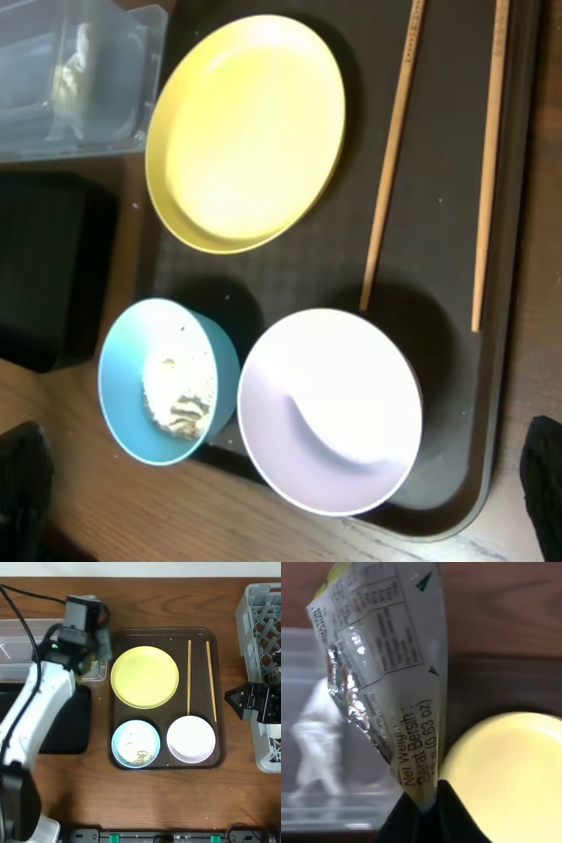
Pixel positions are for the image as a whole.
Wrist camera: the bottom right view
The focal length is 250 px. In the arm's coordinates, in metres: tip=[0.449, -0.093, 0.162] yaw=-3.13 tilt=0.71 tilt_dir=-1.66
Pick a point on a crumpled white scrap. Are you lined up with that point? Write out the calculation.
Crumpled white scrap: at (315, 745)
Going straight down, the gripper lands at: (424, 792)
Offset right in the picture: about -0.096 m
Offset up in the picture: about 0.030 m
Picture right, in the arm's axes = (cos(yaw), sin(yaw)) = (cos(-3.13), sin(-3.13)) = (-1.000, -0.012)
Picture up, in the arm's axes = (-sin(yaw), cos(yaw)) = (0.012, -1.000)
Move = offset right * picture right + offset up * picture up = -0.096 * (-1.000, -0.012) + 0.030 * (0.012, -1.000) = (0.096, -0.029) m
New position = tip + move = (0.449, -0.093) + (0.096, -0.029) = (0.545, -0.122) m
Distance to move = sqrt(0.096^2 + (-0.029)^2) = 0.100 m
Lined up (within 0.02 m)? 0.100 >= 0.02, so no
